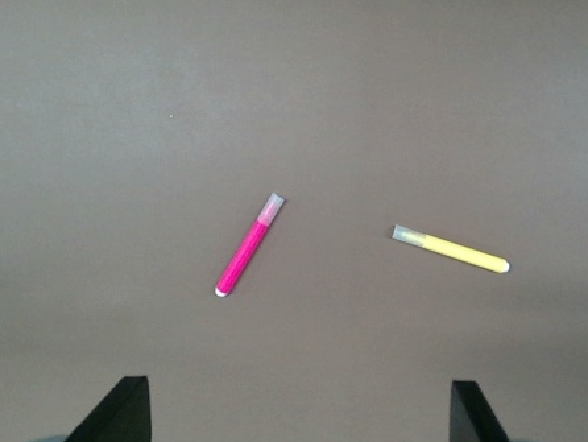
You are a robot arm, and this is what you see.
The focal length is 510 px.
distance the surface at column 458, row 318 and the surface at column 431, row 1 ~353 mm.
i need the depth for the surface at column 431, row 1 ~540 mm.
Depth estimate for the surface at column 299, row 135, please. ~573 mm.
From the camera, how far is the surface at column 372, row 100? ~558 mm.
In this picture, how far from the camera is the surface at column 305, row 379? ~598 mm.
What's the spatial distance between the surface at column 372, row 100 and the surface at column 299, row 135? ~89 mm.
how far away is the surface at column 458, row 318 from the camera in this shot ~566 mm.
